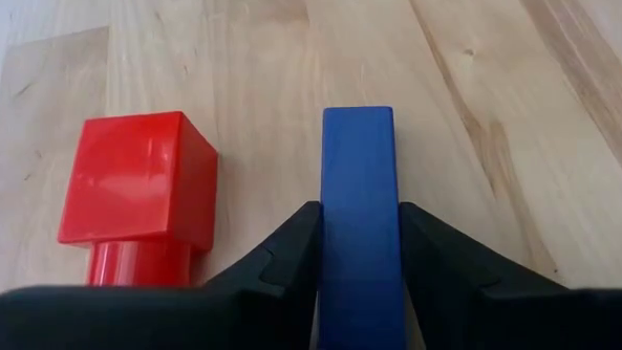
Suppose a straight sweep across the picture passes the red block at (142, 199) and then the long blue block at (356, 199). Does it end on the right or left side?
right

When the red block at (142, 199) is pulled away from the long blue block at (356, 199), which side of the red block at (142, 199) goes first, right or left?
left

